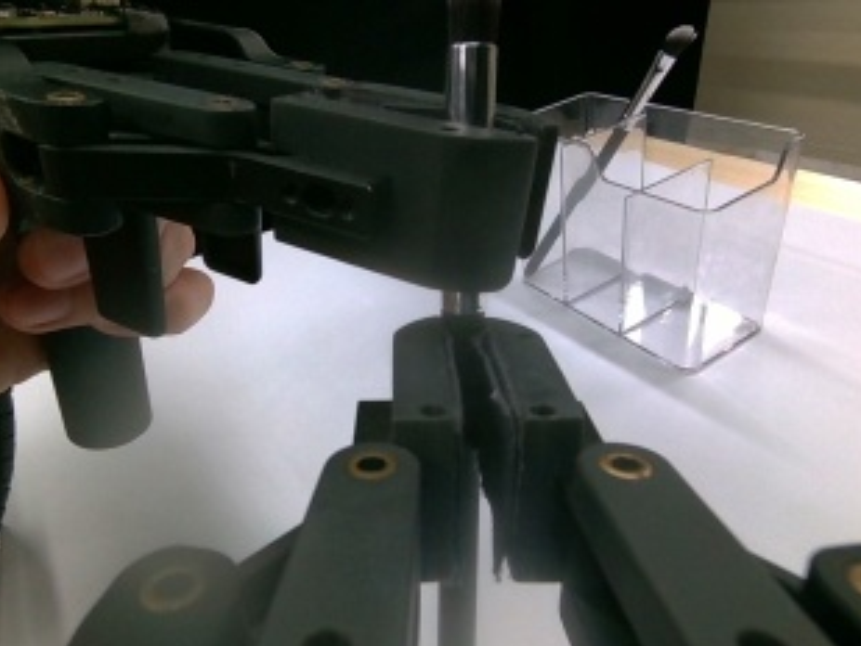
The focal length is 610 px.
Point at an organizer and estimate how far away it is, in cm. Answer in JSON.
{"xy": [653, 257], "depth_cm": 27.1}
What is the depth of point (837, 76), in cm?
128.2
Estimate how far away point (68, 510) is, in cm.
28.4
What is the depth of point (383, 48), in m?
0.818
